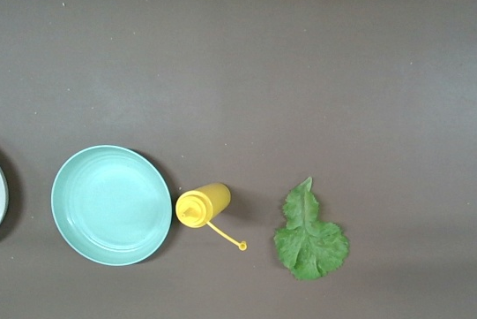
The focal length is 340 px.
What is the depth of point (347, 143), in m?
0.55
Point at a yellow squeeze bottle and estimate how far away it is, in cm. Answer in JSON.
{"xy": [198, 205], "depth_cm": 41.8}
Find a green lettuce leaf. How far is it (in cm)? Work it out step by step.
Position in the image: (312, 246)
Edges: (285, 202), (327, 272)
Size in pixels = √((327 − 285)² + (272 − 202)²) = 82 px
Real size ≈ 13.9 cm
Depth = focal length × real size / size in pixels = 340 × 13.9 / 82 = 57.6 cm
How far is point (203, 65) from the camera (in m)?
0.53
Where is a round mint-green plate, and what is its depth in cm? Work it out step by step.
Position in the image: (110, 196)
Edges: (67, 161), (155, 249)
Size in pixels = √((155 − 67)² + (249 − 161)²) = 124 px
Real size ≈ 19.8 cm
Depth = focal length × real size / size in pixels = 340 × 19.8 / 124 = 54.3 cm
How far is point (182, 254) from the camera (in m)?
0.58
